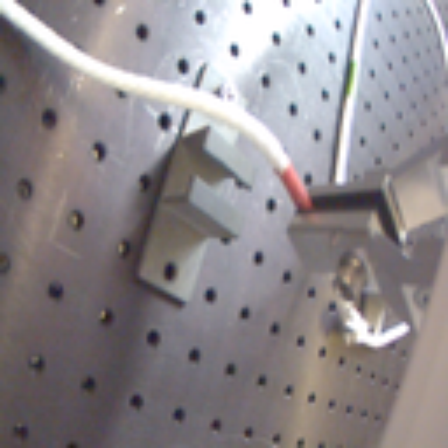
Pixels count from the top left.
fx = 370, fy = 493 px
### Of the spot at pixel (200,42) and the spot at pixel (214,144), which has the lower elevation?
The spot at pixel (200,42)

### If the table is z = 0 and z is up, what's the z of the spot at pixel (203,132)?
0.9 inches

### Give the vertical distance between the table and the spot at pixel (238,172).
1.1 inches

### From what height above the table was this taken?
6.1 inches

